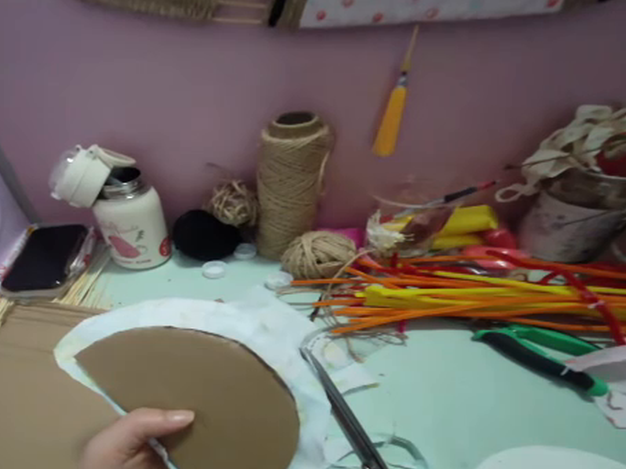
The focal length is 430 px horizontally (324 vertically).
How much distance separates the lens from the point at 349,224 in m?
0.592

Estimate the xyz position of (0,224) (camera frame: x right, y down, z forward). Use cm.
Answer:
(-38.7, -3.5, 50.0)

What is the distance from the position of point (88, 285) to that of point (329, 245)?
29.5 cm

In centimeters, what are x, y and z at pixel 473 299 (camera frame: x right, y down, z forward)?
(14.4, 8.3, 46.4)

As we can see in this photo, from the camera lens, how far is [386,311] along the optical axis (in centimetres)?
46.3

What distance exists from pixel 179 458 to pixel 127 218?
1.228ft

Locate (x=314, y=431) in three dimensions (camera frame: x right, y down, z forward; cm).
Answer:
(0.6, 12.8, 20.6)

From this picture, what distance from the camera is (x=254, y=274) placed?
52.8 centimetres

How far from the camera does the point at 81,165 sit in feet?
1.486

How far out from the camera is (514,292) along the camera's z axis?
0.467 meters

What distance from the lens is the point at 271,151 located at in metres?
0.471

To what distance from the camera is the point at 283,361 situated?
22.2 cm

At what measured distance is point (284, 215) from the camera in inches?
20.46

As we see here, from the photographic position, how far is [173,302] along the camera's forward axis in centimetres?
24.0
